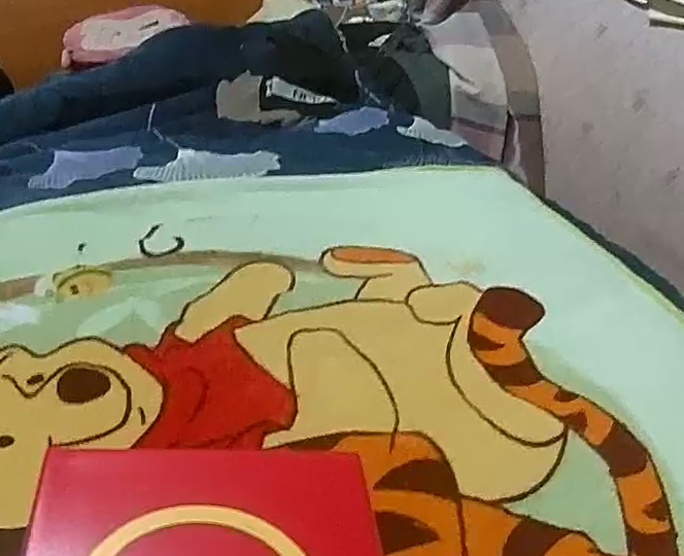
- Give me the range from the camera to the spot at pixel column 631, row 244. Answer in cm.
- 143.0 cm
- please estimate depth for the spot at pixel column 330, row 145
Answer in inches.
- 47.8 in
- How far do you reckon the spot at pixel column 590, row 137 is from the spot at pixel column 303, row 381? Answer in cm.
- 120.4 cm
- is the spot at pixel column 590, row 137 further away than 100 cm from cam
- yep
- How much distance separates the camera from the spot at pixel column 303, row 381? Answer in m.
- 0.603 m
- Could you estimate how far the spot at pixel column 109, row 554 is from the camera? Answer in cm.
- 7.5 cm
